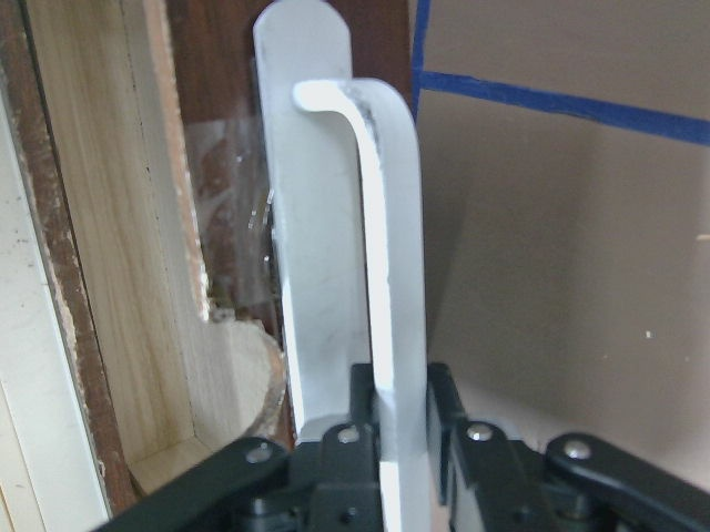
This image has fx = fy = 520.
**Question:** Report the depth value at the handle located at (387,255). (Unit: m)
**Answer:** about 0.123 meters

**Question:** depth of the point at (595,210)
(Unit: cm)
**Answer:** about 24.8 centimeters

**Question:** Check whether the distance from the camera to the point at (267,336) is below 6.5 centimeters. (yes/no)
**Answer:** no

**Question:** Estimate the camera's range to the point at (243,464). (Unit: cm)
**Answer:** about 10.0 centimeters

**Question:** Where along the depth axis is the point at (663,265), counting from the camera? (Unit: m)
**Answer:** about 0.230 meters

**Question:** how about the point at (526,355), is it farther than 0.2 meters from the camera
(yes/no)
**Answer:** yes

